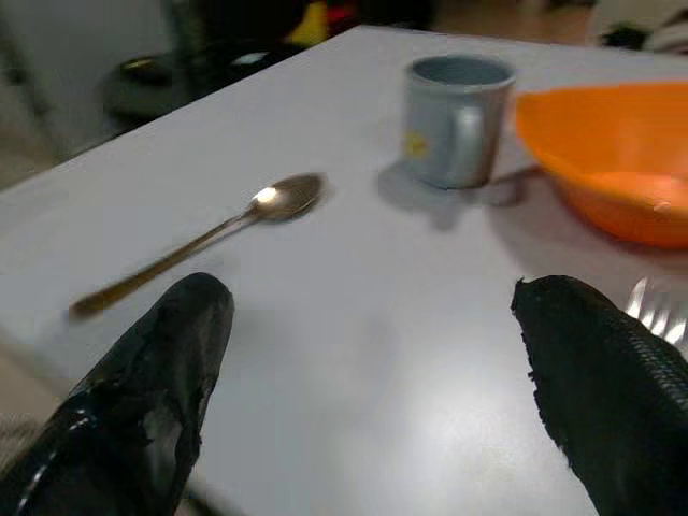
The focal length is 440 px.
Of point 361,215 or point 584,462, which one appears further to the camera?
point 361,215

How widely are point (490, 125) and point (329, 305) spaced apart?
0.564 ft

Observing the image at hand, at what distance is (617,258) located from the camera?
0.270 meters

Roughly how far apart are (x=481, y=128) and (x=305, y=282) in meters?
0.160

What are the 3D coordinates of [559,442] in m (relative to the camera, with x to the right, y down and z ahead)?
(0.042, 0.037, 0.085)

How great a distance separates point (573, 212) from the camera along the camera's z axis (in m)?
0.307

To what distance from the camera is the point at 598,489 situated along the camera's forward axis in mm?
72

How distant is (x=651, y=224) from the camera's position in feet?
0.785

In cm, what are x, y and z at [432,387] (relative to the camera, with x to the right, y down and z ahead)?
(4.2, 6.5, 21.1)

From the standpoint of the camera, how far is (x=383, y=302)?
0.253m

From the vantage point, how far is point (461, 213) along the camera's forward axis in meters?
0.314

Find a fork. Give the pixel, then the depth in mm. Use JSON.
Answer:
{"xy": [656, 310], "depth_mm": 234}

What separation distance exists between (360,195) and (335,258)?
7.4 centimetres

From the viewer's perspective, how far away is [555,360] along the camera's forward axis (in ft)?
0.275

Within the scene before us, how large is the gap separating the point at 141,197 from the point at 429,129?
0.228 meters

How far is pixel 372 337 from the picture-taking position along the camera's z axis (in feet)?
0.770

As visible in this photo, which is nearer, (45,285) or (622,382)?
(622,382)

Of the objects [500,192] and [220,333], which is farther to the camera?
[500,192]
